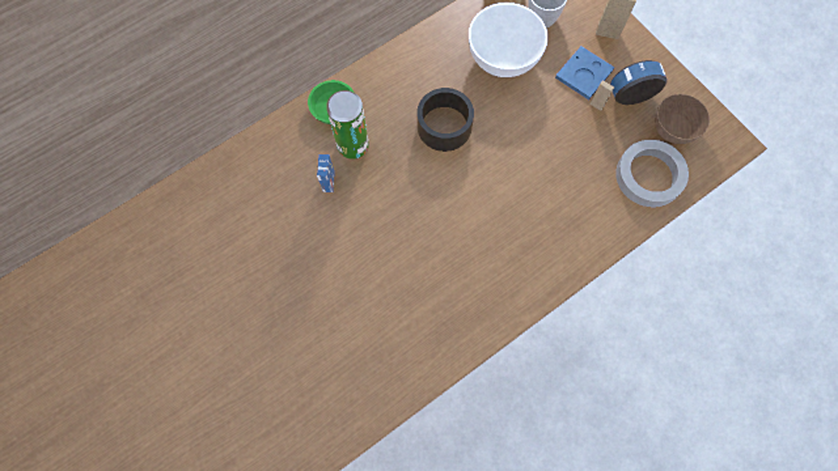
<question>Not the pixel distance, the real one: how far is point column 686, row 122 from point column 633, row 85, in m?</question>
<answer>0.130</answer>
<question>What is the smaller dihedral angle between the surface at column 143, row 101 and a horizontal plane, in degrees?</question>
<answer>90</answer>
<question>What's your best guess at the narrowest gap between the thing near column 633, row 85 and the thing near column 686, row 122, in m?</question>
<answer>0.017</answer>
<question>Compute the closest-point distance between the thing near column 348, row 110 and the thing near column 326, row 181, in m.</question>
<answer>0.029</answer>
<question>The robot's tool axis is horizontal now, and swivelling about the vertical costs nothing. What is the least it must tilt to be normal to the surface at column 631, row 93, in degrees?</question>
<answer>0</answer>
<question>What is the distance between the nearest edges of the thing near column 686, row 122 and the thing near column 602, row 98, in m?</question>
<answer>0.079</answer>
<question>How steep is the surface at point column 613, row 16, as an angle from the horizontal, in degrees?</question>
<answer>90</answer>
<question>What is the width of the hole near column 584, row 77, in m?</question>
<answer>0.035</answer>
